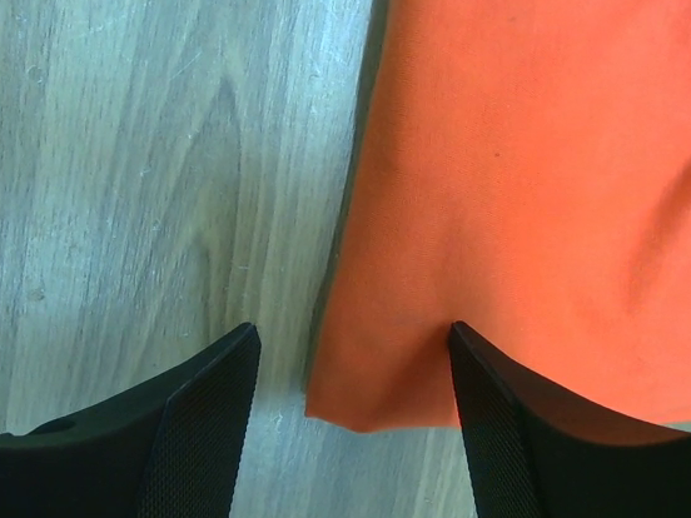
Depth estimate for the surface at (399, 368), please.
15 centimeters

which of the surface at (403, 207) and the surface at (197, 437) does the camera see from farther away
the surface at (403, 207)

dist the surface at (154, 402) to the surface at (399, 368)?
8 centimeters

